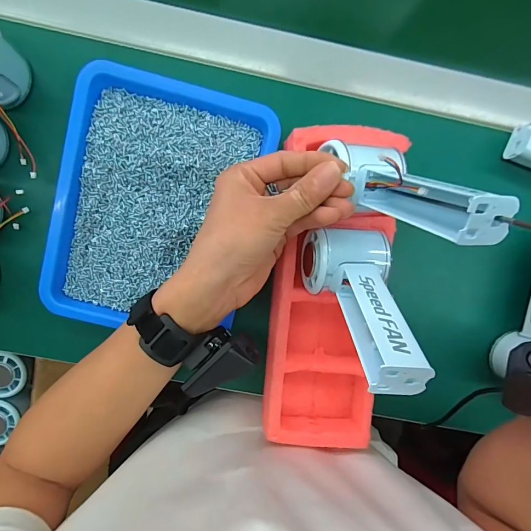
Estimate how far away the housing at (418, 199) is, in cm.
23.1
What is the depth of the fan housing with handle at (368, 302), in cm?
24.8
